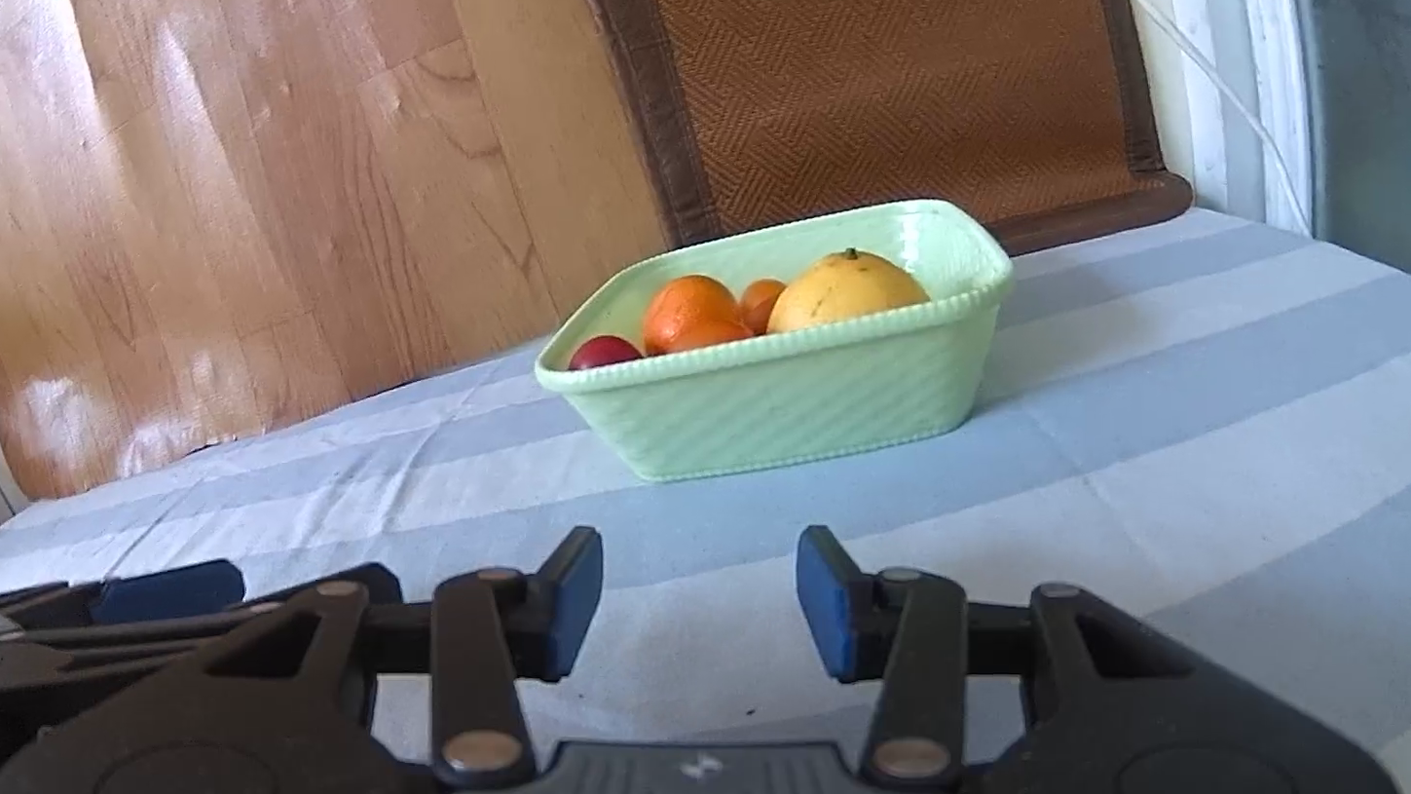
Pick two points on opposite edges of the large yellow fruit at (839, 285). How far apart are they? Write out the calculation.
True size ≈ 4.6 cm
Edges: (777, 300), (905, 271)
Size in the image = √((905 - 777)² + (300 - 271)²) = 131 px
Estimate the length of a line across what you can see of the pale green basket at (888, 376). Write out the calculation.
True size ≈ 14.4 cm
Edges: (563, 395), (1002, 298)
Size in the image = √((1002 - 563)² + (395 - 298)²) = 450 px
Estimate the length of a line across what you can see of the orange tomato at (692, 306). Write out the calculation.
True size ≈ 3.6 cm
Edges: (642, 328), (730, 291)
Size in the image = √((730 - 642)² + (328 - 291)²) = 95 px
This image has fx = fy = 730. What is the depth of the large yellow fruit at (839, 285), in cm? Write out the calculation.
Distance from the camera = focal length · true size / size in the image = 730 · 4.6 / 131 = 25.6 cm
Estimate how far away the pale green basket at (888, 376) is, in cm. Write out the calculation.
Distance from the camera = focal length · true size / size in the image = 730 · 14.4 / 450 = 23.4 cm
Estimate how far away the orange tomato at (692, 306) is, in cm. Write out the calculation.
Distance from the camera = focal length · true size / size in the image = 730 · 3.6 / 95 = 27.7 cm
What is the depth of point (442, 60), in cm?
43.9
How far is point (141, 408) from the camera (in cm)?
51.8
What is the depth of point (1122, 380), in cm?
23.3
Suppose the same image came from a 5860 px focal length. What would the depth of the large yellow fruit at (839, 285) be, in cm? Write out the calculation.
Distance from the camera = focal length · true size / size in the image = 5860 · 4.6 / 131 = 205.8 cm
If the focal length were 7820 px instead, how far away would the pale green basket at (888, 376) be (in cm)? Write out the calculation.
Distance from the camera = focal length · true size / size in the image = 7820 · 14.4 / 450 = 250.2 cm
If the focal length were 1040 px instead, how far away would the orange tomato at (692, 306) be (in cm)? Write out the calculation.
Distance from the camera = focal length · true size / size in the image = 1040 · 3.6 / 95 = 39.4 cm
